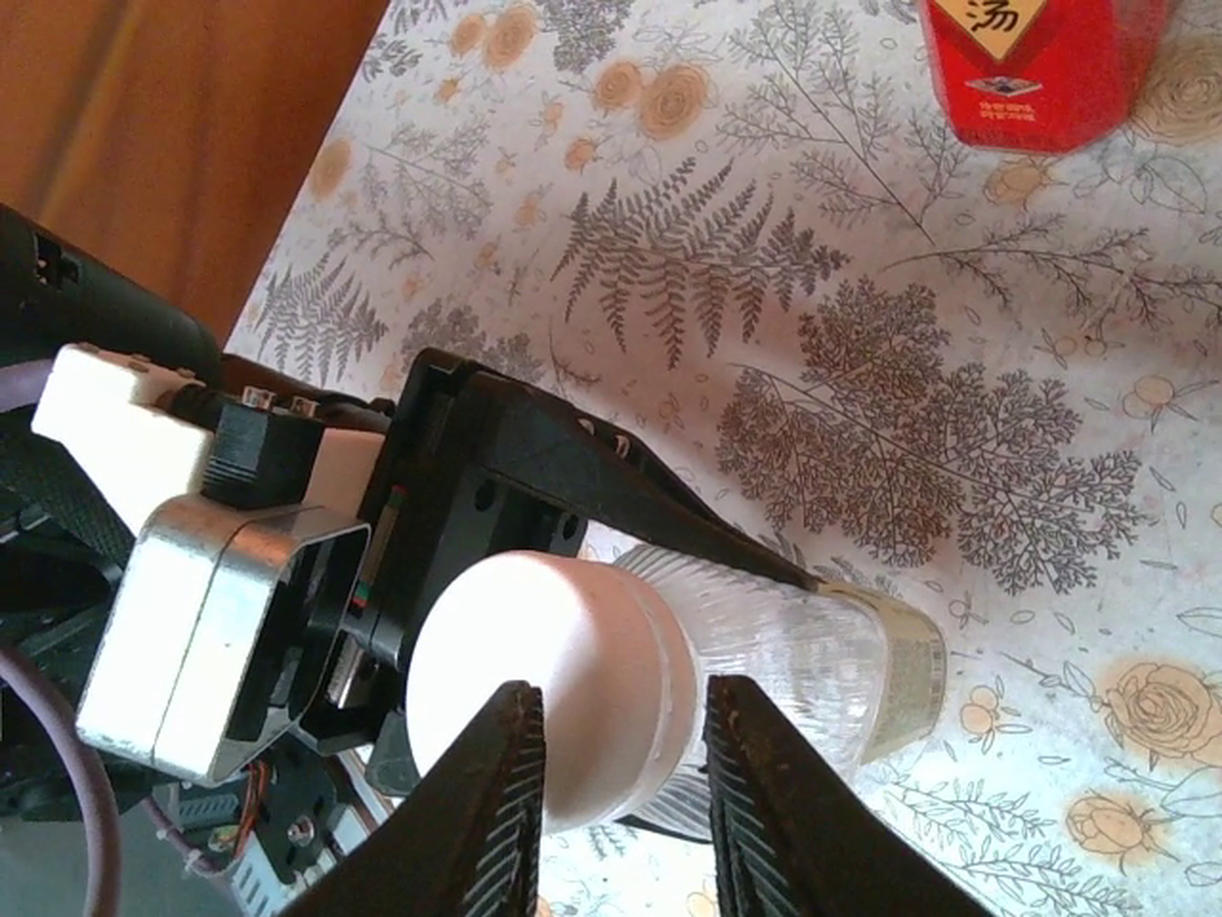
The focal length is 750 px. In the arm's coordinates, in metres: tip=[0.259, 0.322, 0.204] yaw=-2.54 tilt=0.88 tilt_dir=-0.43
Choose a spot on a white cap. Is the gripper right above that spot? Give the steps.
White cap: pixel (554, 679)
Going straight down, the gripper lands at: (650, 711)
Error right in the image ≈ -0.010 m
Error up in the image ≈ 0.005 m
Image right, in the arm's axes = (cos(yaw), sin(yaw)) = (cos(-2.54), sin(-2.54)) = (-0.824, -0.566)
Image up, in the arm's axes = (-sin(yaw), cos(yaw)) = (0.566, -0.824)
Move = error right × image right + error up × image up = -0.010 × (-0.824, -0.566) + 0.005 × (0.566, -0.824) = (0.011, 0.002) m
Target = tip + move = (0.259, 0.322) + (0.011, 0.002) = (0.270, 0.324) m
Distance to move = √(0.011² + 0.002²) = 0.011 m
Lined up (within 0.02 m)? 0.011 < 0.02, so yes
